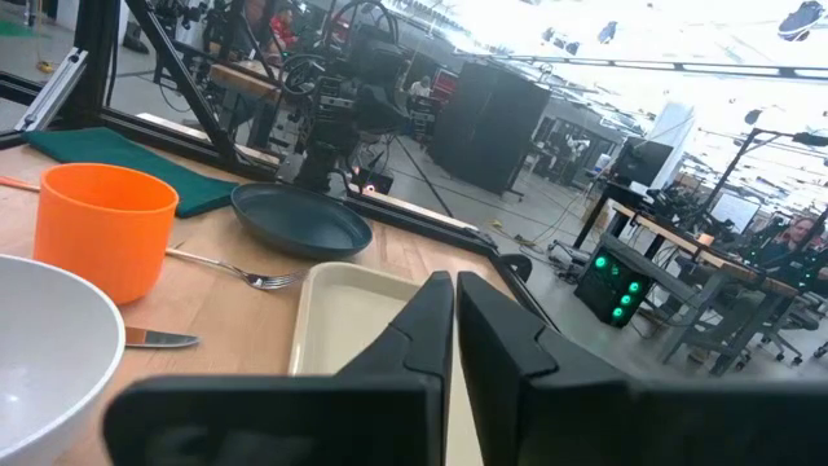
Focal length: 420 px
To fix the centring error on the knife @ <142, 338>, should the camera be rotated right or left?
left
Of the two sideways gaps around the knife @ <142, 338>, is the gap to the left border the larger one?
no
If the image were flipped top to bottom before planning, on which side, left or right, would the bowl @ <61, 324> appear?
left
